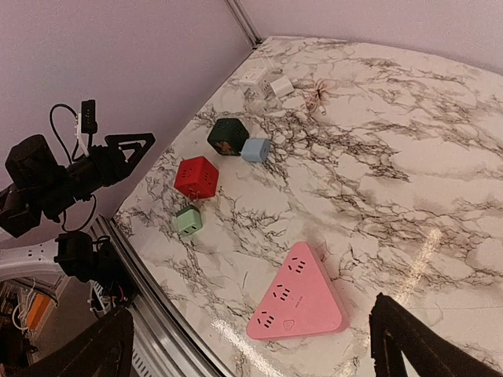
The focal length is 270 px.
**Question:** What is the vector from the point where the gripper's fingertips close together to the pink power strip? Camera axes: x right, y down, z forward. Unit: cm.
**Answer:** (6.7, 9.6, 21.6)

